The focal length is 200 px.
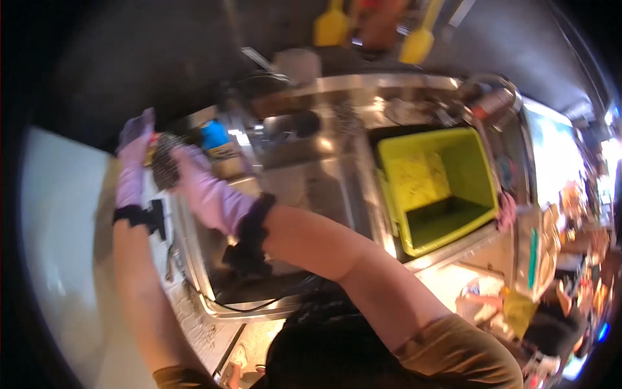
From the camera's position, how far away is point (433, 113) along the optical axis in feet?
1.865

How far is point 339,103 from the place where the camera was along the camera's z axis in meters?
0.521

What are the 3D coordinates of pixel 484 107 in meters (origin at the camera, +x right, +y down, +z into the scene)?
(0.604, -0.352, 0.516)

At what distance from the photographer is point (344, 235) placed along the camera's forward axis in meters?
0.214

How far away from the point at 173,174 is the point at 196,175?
0.056 m

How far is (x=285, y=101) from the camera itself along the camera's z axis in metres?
0.410

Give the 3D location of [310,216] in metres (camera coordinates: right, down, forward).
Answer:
(-0.017, 0.019, 0.226)

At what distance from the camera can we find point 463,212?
751 millimetres

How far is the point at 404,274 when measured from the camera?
7.67 inches

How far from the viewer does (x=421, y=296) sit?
0.571 feet

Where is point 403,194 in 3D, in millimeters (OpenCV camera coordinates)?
(326, -23, 791)

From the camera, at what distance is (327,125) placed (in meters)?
0.541

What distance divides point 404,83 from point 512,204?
0.609 meters

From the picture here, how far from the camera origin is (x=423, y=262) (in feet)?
1.709
